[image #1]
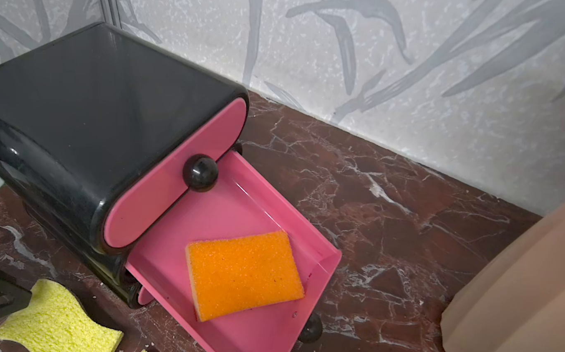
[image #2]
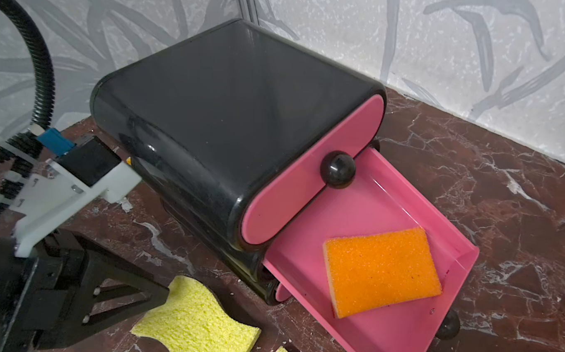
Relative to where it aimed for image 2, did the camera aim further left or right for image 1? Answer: right
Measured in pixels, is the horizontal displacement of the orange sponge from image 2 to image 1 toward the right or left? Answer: left
